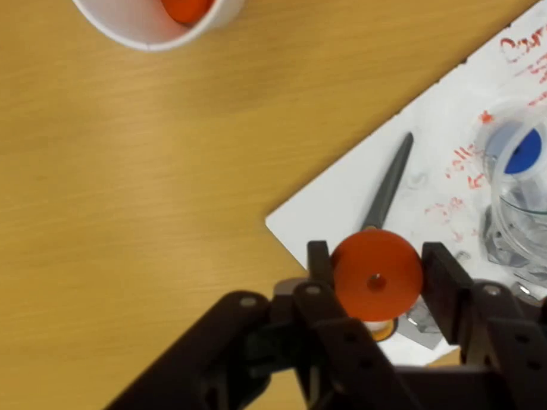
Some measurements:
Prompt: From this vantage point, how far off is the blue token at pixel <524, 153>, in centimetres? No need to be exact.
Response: I'd estimate 31 centimetres.

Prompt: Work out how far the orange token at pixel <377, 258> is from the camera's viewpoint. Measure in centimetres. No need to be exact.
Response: Estimated at 16 centimetres.

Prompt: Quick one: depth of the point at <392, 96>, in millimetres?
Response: It's roughly 324 millimetres from the lens.

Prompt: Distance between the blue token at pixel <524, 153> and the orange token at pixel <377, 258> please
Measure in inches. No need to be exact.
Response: I'd say 8 inches.

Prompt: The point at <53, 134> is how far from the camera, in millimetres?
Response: Roughly 376 millimetres from the viewpoint.

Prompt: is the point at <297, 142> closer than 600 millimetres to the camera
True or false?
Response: true

